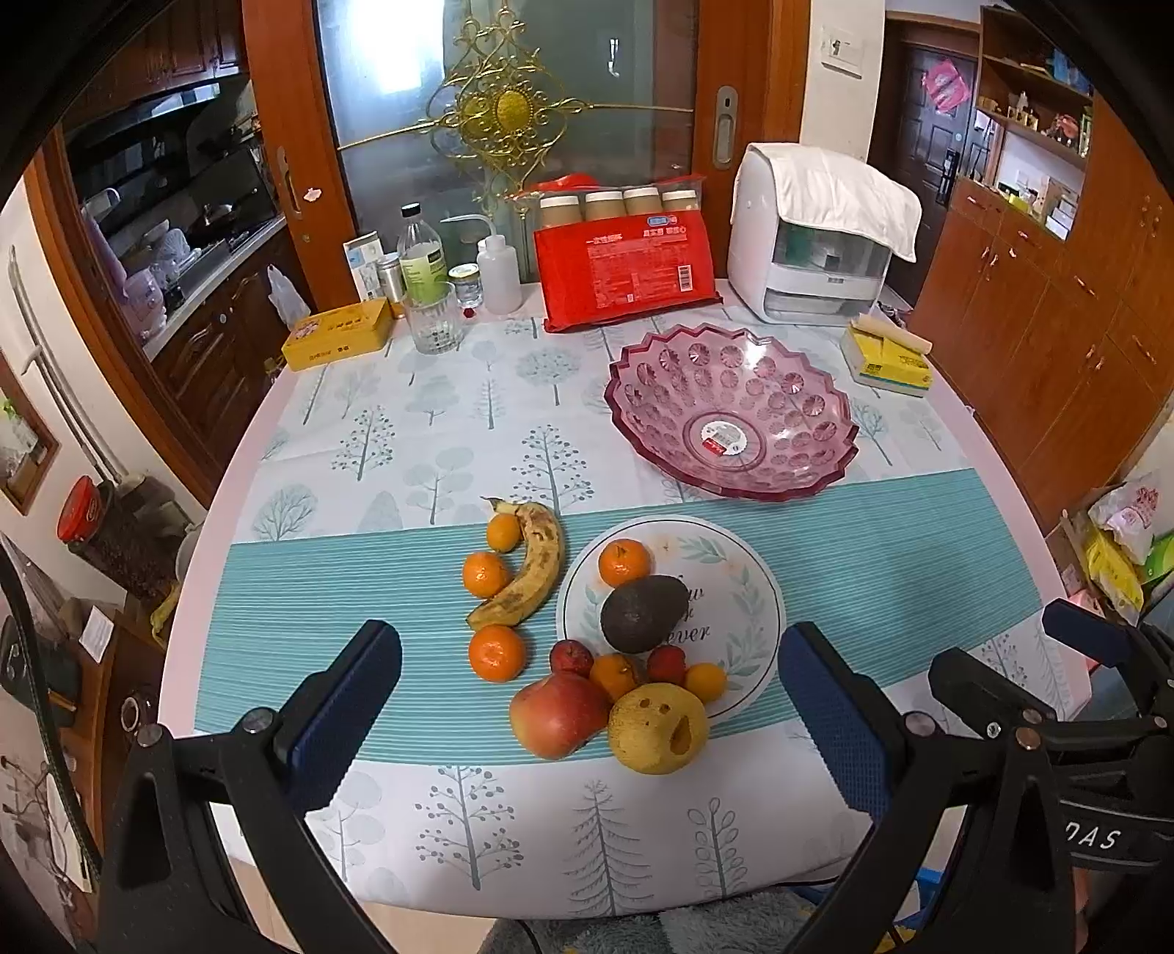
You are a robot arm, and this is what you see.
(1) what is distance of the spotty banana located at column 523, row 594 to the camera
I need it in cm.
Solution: 36.3 centimeters
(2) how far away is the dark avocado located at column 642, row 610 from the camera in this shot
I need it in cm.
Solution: 33.0 centimeters
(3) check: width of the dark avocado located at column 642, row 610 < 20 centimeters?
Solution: Yes
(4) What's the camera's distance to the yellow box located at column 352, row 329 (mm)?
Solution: 609 millimeters
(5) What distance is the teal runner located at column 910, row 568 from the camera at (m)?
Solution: 0.390 meters
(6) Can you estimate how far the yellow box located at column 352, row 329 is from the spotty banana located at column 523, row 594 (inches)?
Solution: 20.7 inches
